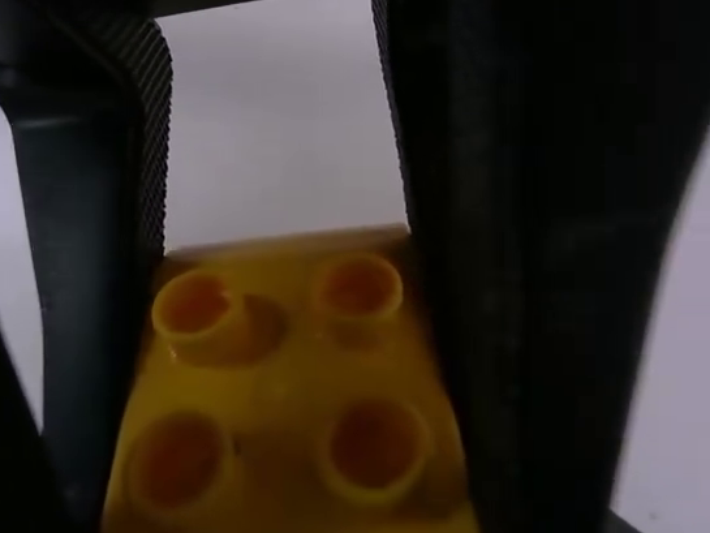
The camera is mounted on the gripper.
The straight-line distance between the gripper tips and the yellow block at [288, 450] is 4.4 centimetres.
